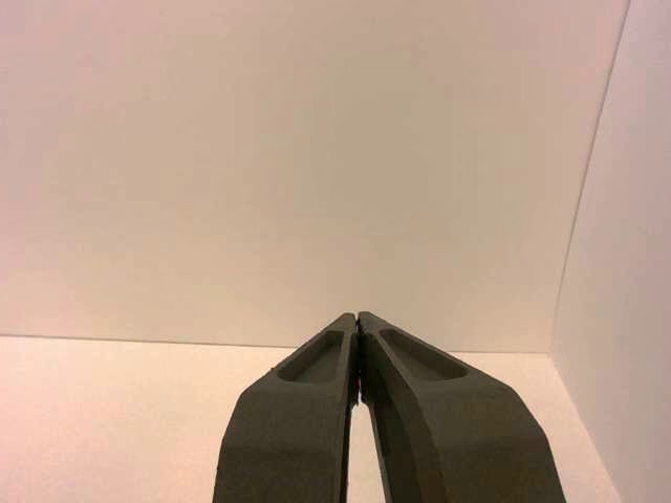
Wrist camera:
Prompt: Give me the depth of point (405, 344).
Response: Roughly 11.1 centimeters.

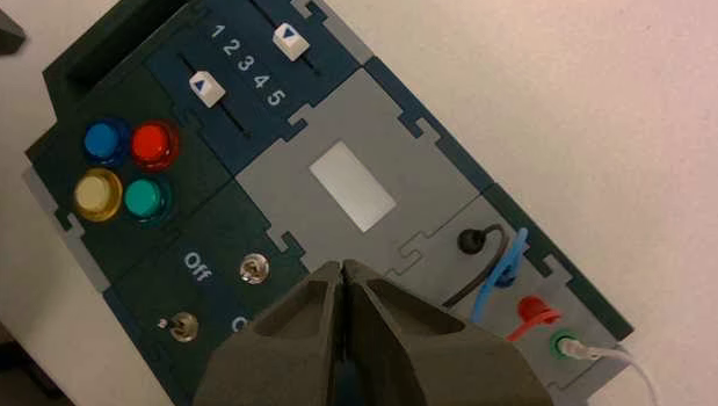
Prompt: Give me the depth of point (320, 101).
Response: Roughly 28.9 centimeters.

